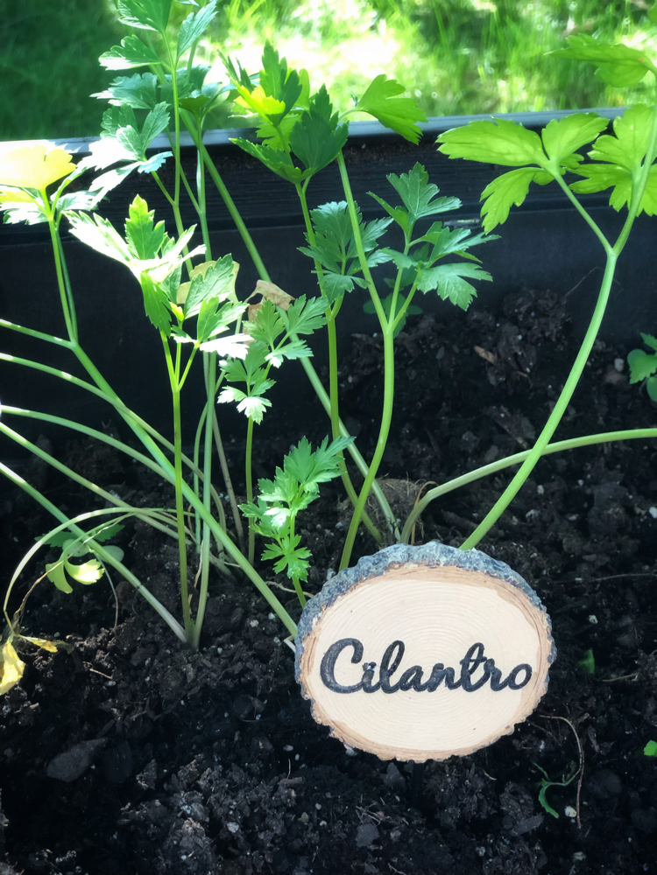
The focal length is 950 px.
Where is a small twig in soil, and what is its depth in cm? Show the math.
Position in the image: (580, 759)
Edge pixels: (562, 717), (581, 828)
Size in the image = √((581 - 562)² + (828 - 717)²) = 113 px
True size ≈ 3.7 cm
Depth = focal length · true size / size in the image = 950 · 3.7 / 113 = 31.1 cm
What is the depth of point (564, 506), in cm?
37.2
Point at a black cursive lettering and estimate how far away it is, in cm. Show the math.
Position in the image: (418, 671)
Edge pixels: (320, 668), (530, 676)
Size in the image = √((530 - 320)² + (676 - 668)²) = 210 px
True size ≈ 6.3 cm
Depth = focal length · true size / size in the image = 950 · 6.3 / 210 = 28.5 cm
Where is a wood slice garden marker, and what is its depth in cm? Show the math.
Position in the image: (424, 652)
Edge pixels: (296, 666), (550, 640)
Size in the image = √((550 - 296)² + (666 - 640)²) = 255 px
True size ≈ 7.5 cm
Depth = focal length · true size / size in the image = 950 · 7.5 / 255 = 27.9 cm
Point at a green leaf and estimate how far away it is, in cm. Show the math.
Position in the image: (493, 143)
Edge pixels: (438, 138), (542, 148)
Size in the image = √((542 - 438)² + (148 - 138)²) = 104 px
True size ≈ 3.1 cm
Depth = focal length · true size / size in the image = 950 · 3.1 / 104 = 28.3 cm
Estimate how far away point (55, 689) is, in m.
0.319
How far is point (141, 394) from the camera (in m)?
0.407
